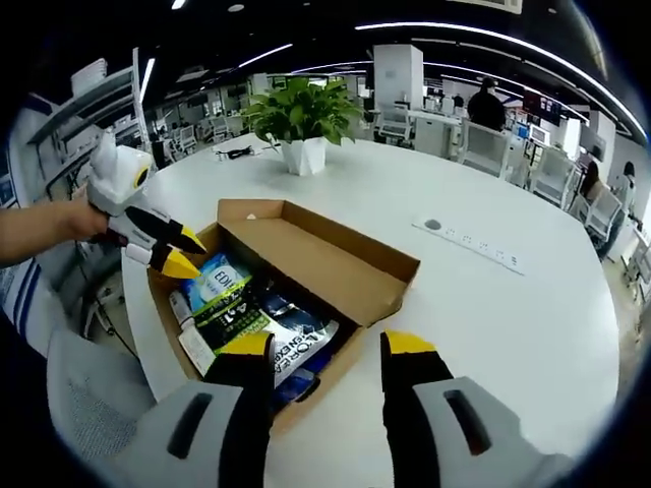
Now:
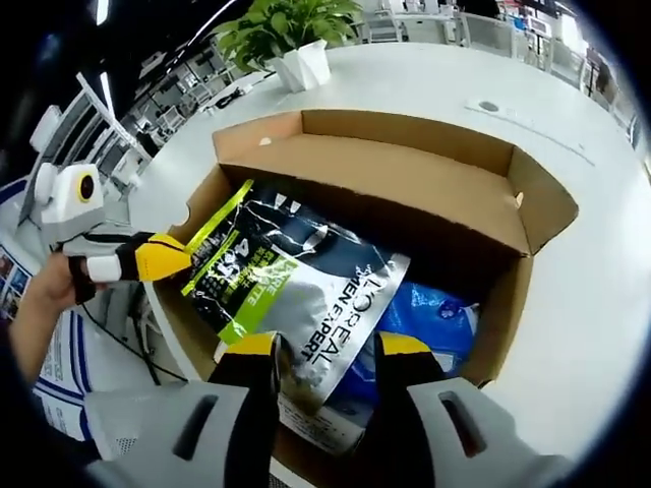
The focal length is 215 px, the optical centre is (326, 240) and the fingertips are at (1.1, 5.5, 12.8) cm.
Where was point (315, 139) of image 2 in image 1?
[287, 227]
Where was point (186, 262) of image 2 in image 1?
[194, 275]
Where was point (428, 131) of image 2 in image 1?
[367, 246]
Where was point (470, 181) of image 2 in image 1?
[370, 283]
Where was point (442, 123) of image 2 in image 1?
[377, 242]
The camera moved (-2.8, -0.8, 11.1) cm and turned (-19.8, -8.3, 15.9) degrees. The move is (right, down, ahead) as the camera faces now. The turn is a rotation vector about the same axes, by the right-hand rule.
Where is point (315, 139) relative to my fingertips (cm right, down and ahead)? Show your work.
In image 1: (287, 227)
Lens distortion: too large to triangulate
Estimated depth ≈ 26.3 cm
Right of the camera ≈ -1.4 cm
Down from the camera ≈ -13.4 cm
Offset = (right, down, depth) - fingertips = (-1.4, -13.4, 26.3) - (1.1, 5.5, 12.8) = (-2.5, -18.9, 13.5) cm
Between the fingers? no
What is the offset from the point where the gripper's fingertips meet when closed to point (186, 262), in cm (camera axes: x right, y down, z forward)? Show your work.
In image 1: (194, 275)
Lens distortion: too large to triangulate
Estimated depth ≈ 14.5 cm
Right of the camera ≈ -11.2 cm
Down from the camera ≈ 1.8 cm
Offset = (right, down, depth) - fingertips = (-11.2, 1.8, 14.5) - (1.1, 5.5, 12.8) = (-12.3, -3.7, 1.7) cm
Between the fingers? no
